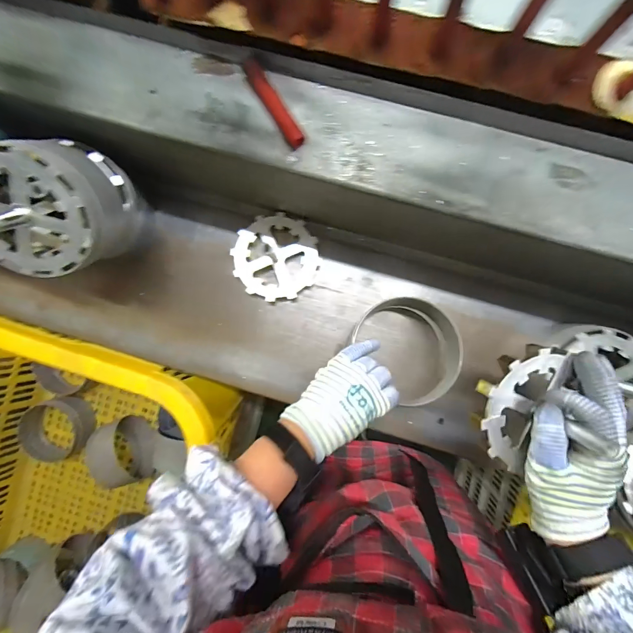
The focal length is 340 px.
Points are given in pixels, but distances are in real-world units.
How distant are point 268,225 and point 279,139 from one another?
17.4 cm

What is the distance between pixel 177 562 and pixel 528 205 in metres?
0.416

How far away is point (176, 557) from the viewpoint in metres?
0.255

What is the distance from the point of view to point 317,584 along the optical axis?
29.9 centimetres

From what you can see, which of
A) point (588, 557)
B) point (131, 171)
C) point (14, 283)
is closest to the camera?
point (588, 557)

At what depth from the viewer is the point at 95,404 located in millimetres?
817

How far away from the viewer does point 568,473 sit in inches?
11.18

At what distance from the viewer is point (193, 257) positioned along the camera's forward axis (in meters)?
0.530

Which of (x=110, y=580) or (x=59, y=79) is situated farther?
(x=59, y=79)

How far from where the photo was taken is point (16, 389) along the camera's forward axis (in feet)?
2.503

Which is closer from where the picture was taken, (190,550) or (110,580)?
(110,580)

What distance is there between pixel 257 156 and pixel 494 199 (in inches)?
8.89

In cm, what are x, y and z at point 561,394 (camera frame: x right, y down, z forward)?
(21.9, 7.0, 30.2)

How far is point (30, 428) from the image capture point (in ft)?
2.612

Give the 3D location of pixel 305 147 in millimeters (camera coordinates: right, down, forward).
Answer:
(-10, -160, 321)

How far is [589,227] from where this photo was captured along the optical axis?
309mm

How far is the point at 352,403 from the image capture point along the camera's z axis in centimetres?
35.7

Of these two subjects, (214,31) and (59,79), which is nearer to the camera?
(214,31)

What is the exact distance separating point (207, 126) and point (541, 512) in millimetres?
476

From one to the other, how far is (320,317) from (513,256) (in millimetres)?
286

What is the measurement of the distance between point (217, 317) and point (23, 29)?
371mm

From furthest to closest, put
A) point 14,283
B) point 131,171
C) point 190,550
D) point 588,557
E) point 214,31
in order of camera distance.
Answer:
1. point 14,283
2. point 131,171
3. point 214,31
4. point 588,557
5. point 190,550

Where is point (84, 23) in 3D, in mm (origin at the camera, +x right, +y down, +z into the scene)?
(-232, -292, 338)
